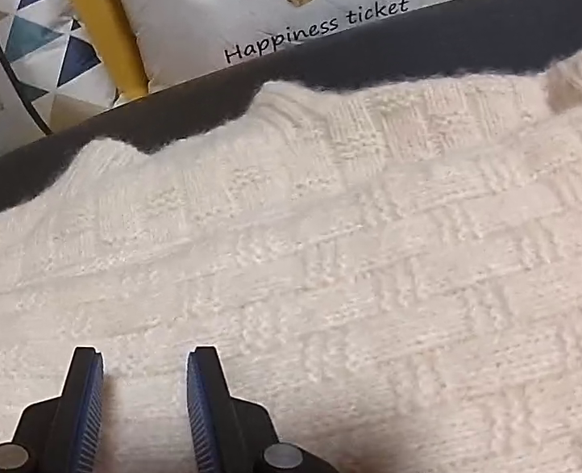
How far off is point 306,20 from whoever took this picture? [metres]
0.632 metres
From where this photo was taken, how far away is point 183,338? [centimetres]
12.3 centimetres
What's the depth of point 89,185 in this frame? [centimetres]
19.0 centimetres
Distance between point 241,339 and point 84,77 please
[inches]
26.2 inches
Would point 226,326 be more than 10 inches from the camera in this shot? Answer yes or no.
no
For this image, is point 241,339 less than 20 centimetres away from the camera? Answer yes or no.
yes
